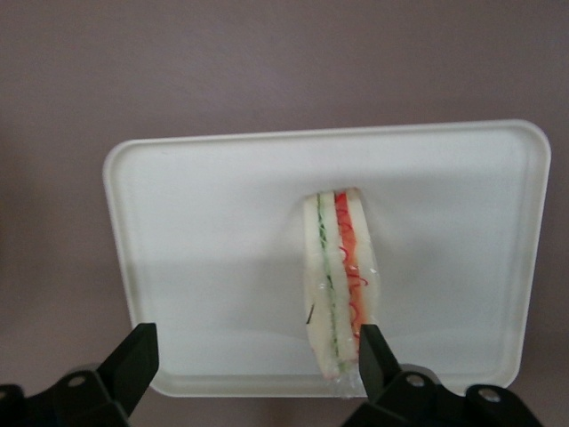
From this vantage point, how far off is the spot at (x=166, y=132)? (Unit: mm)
304mm
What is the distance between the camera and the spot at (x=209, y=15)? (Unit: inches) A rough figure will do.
11in
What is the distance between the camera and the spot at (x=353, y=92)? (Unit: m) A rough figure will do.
0.29m
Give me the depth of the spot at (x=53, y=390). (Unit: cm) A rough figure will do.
10cm
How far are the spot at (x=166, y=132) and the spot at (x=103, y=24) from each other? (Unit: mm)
98mm
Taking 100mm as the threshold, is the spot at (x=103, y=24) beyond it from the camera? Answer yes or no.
yes
